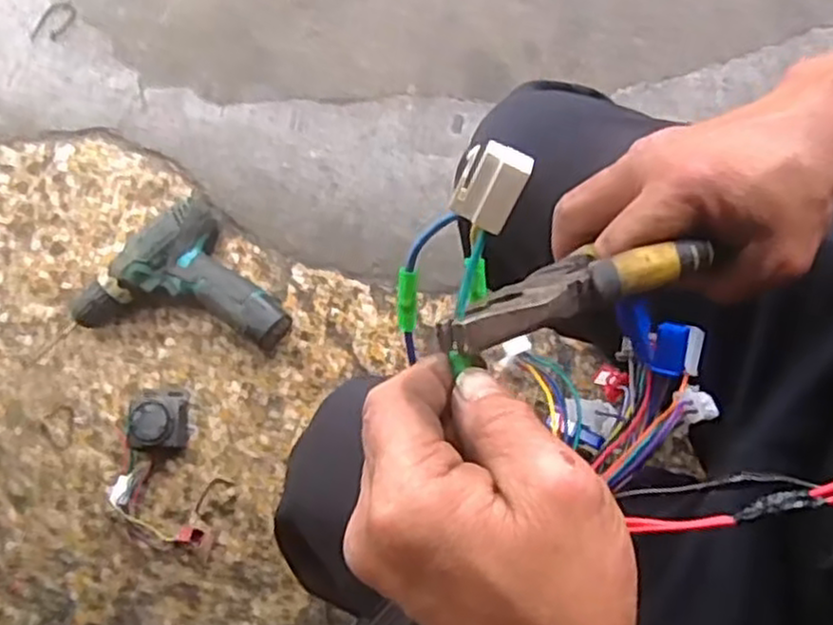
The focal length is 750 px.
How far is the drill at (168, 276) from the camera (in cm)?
84.1
